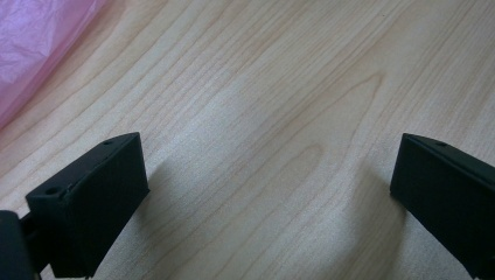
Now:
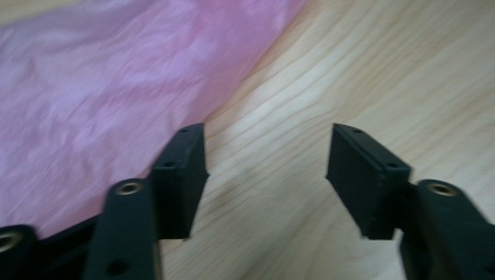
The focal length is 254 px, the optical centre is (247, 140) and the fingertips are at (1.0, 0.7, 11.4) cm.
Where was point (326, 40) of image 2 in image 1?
[126, 55]
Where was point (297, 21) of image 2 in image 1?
[94, 31]
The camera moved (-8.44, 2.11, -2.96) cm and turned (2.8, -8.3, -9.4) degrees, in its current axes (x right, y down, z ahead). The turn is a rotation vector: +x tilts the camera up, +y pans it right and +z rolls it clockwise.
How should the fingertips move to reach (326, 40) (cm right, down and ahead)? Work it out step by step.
Same point in image 1: (126, 55)
Lens distortion: small
Corrected for the turn = (126, 55) rotated by (-2.8, 8.3, 9.4) degrees = (183, 58)
Disparity in x = 183 - 326 = -143 px
Pixels from centre = 183 - 247 = -64 px
Depth = (focal length * move right - pixels from centre * move ahead) / disparity = (254 * (-8.44) - (-64) * (-2.96)) / (-143) = (-2143.76 - 189.44) / (-143) = -2333.2 / (-143) = 16.3 cm
Right of the camera = (x - centre x) * depth / focal length = (326 - 247) * 16.3 / 254 = 5.1 cm
Down from the camera = (y - centre y) * depth / focal length = (40 - 140) * 16.3 / 254 = -6.4 cm
Offset = (right, down, depth) - fingertips = (5.1, -6.4, 16.3) - (1.0, 0.7, 11.4) = (4.1, -7.1, 4.9) cm
Between the fingers? no
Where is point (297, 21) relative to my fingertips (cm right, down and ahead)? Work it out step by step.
Same point in image 1: (94, 31)
Lens distortion: small
Corrected for the turn = (94, 31) rotated by (-2.8, 8.3, 9.4) degrees = (159, 33)
Disparity in x = 159 - 297 = -138 px
Pixels from centre = 159 - 247 = -88 px
Depth = (focal length * move right - pixels from centre * move ahead) / disparity = (254 * (-8.44) - (-88) * (-2.96)) / (-138) = (-2143.76 - 260.48) / (-138) = -2404.24 / (-138) = 17.4 cm
Right of the camera = (x - centre x) * depth / focal length = (297 - 247) * 17.4 / 254 = 3.4 cm
Down from the camera = (y - centre y) * depth / focal length = (21 - 140) * 17.4 / 254 = -8.2 cm
Offset = (right, down, depth) - fingertips = (3.4, -8.2, 17.4) - (1.0, 0.7, 11.4) = (2.4, -8.9, 6.0) cm
Between the fingers? no
